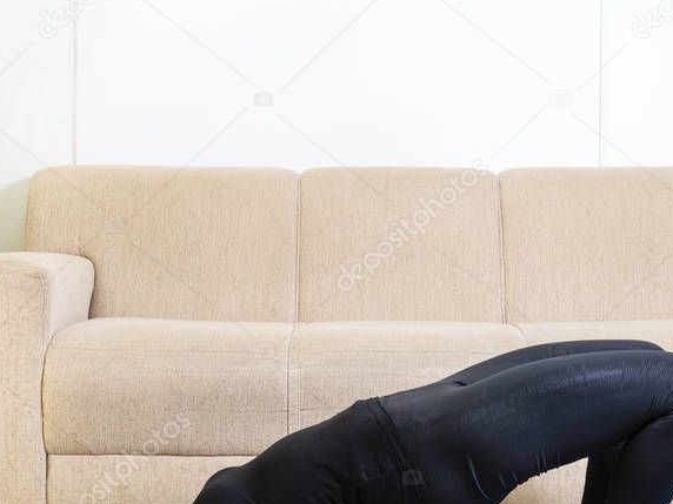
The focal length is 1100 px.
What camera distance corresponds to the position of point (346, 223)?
10.2ft

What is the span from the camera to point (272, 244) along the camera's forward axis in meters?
3.08

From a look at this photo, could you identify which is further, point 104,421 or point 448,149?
point 448,149

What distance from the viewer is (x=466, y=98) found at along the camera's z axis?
3.46 m

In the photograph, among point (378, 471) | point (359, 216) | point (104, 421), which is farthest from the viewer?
point (359, 216)

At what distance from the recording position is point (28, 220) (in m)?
3.12

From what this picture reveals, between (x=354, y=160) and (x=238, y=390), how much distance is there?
4.07 ft

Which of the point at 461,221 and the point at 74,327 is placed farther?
the point at 461,221

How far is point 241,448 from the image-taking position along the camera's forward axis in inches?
94.8

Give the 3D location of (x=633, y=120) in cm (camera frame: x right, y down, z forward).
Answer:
(93, -41, 346)

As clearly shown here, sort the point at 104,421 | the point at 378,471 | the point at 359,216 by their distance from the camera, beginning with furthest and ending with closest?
the point at 359,216 > the point at 104,421 > the point at 378,471

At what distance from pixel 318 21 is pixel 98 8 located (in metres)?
0.68

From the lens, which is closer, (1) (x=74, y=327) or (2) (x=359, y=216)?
(1) (x=74, y=327)

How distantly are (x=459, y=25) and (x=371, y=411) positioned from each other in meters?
1.94

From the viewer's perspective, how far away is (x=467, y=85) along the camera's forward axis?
3459 mm

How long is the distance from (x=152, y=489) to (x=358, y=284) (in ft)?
2.93

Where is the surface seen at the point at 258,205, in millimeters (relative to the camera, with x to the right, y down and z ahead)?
(-221, -133, 3126)

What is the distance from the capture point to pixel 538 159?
136 inches

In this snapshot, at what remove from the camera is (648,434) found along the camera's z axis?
5.97ft

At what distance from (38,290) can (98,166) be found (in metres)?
0.79

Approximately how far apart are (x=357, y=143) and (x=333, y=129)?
0.09 metres

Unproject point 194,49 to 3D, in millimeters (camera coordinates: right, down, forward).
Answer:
(-441, -630, 3458)

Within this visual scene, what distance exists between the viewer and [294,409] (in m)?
2.40
